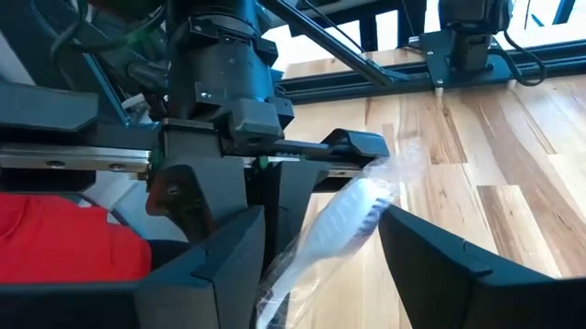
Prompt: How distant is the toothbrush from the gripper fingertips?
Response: I estimate 1.0 centimeters.

